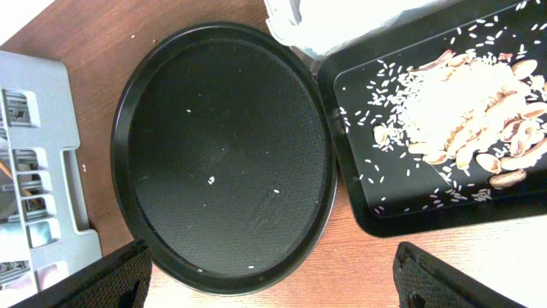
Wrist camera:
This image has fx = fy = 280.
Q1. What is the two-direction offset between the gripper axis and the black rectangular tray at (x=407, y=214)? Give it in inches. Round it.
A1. The gripper should go 6 inches to the right and 4 inches down.

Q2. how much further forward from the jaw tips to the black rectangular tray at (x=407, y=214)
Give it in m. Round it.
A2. Looks like 0.17 metres.

